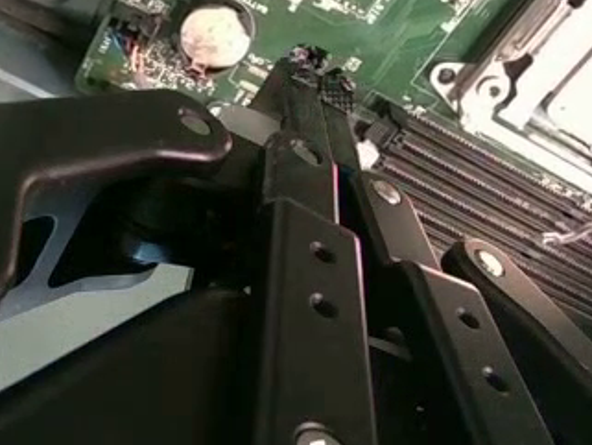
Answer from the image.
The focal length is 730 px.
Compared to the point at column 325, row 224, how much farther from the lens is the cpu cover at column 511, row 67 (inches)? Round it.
~4 in.

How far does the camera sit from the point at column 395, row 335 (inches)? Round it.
~4 in.

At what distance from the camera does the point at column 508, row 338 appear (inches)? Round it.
~4 in.

